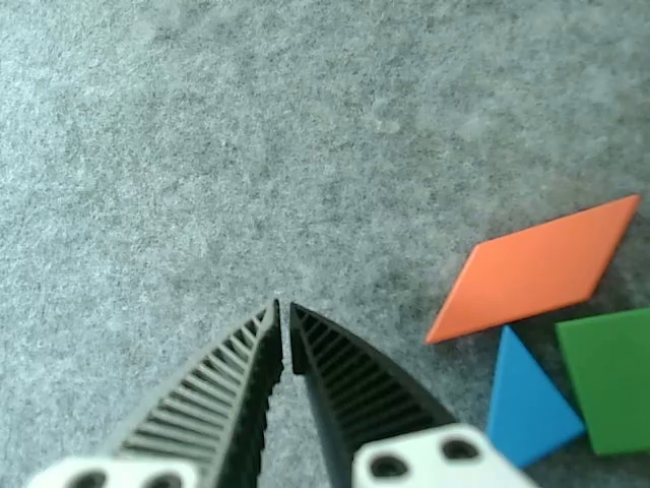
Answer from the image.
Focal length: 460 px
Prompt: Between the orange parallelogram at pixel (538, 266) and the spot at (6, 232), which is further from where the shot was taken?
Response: The spot at (6, 232)

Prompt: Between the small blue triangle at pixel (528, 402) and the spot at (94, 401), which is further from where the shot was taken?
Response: The spot at (94, 401)

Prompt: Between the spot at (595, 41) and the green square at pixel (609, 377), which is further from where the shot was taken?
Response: The spot at (595, 41)

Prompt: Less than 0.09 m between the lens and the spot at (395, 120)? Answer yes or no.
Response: No

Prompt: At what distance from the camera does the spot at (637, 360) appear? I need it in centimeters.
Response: Around 12.3 cm

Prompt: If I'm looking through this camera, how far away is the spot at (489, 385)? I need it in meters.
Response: Around 0.143 m

